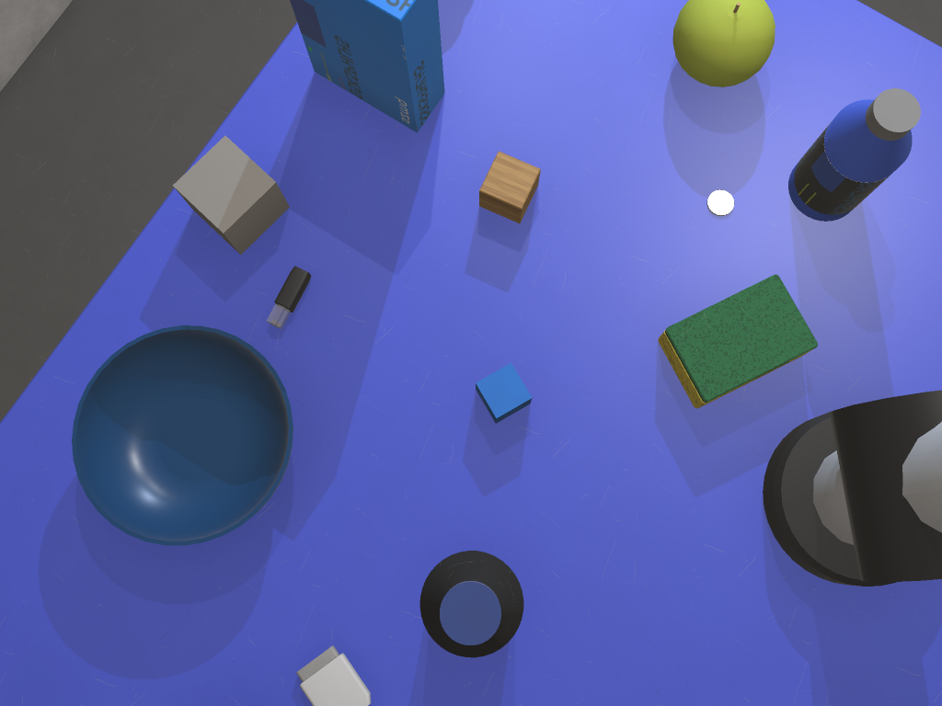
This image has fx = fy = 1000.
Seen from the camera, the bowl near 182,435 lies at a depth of 0.730m.
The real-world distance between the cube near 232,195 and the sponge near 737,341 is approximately 0.375m.
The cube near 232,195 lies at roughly 0.714m from the camera.
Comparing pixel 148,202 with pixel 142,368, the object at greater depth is pixel 148,202.
